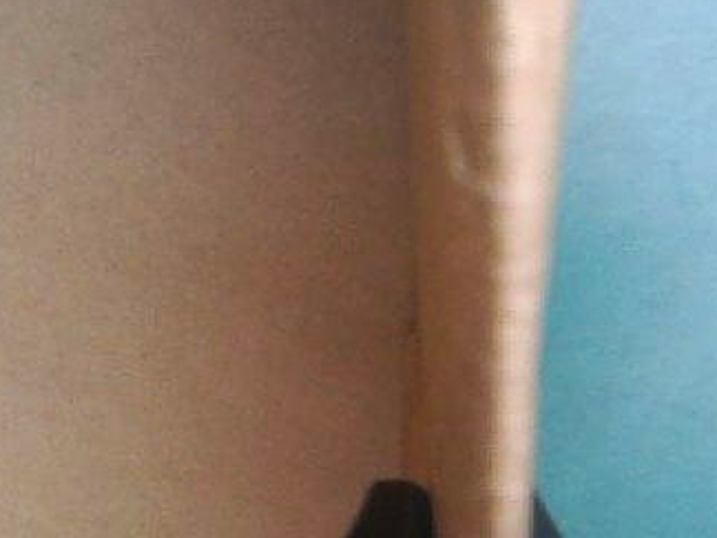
point <330, 284> distance from lens: 164 millimeters.
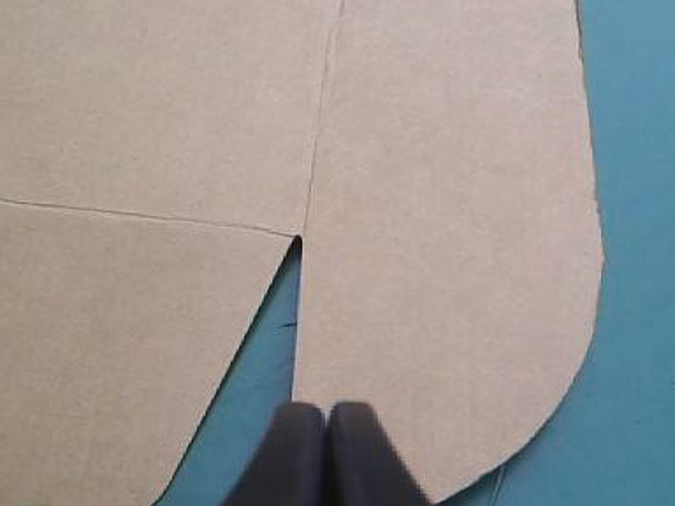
point <306, 294> distance from lens: 270 millimeters.
